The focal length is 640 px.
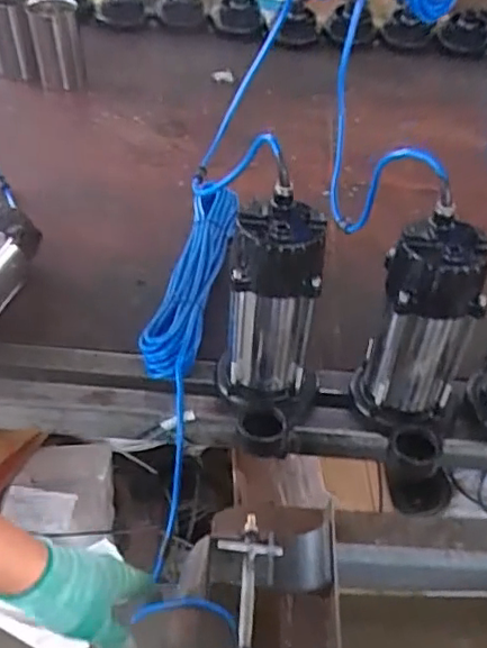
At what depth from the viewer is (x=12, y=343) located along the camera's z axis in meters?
0.811

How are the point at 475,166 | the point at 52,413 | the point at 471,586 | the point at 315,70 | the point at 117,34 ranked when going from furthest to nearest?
the point at 117,34
the point at 315,70
the point at 475,166
the point at 52,413
the point at 471,586

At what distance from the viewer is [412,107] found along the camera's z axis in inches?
47.66

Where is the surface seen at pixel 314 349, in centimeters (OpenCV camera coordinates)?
(8.8, 3.4, 80.4)

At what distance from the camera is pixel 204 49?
1405 mm

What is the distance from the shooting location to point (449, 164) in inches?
44.42

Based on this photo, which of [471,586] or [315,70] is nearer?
[471,586]

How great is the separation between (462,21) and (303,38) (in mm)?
331

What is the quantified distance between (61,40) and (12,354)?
688 mm

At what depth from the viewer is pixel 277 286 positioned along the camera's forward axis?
2.057 ft

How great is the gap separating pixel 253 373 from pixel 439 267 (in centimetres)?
23.1

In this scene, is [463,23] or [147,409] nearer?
[147,409]

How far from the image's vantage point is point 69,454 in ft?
4.629

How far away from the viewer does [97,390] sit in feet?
2.495

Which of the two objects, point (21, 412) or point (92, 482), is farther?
point (92, 482)

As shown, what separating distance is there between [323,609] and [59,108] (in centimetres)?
100.3

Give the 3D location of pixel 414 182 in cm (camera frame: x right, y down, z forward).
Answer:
(27.9, -22.8, 107.8)

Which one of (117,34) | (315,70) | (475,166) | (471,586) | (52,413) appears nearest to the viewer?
(471,586)

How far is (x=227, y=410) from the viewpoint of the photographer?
2.434 ft

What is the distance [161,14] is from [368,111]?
53.1 cm

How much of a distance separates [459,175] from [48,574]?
36.39 inches

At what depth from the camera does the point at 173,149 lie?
1.125m

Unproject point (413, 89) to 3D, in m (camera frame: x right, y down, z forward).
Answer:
(0.319, -0.436, 1.256)
